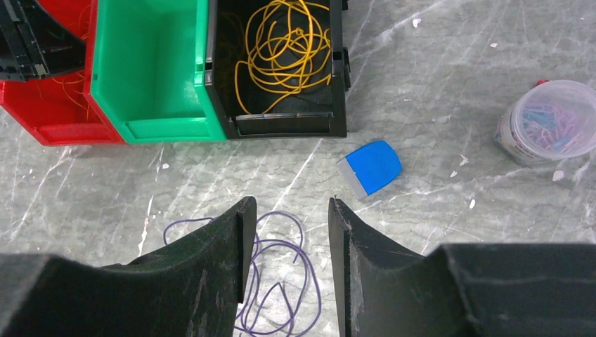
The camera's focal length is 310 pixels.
Query: Would a robot that picked up the green bin at (156,105) and carried it to the small white container at (545,133) need to move it farther from the camera or closer to the camera?
Result: Closer
Query: The green bin at (156,105) is the target. Which way does the blue eraser have to move in the image to reach it, right or left?
Result: Left
Query: Assuming the green bin at (156,105) stays put, should the blue eraser be carried down or up in the picture to reach it?
Result: Up
Query: To line the gripper up with the small white container at (545,133) along the image's horizontal axis, should it move left or right?
Result: Right
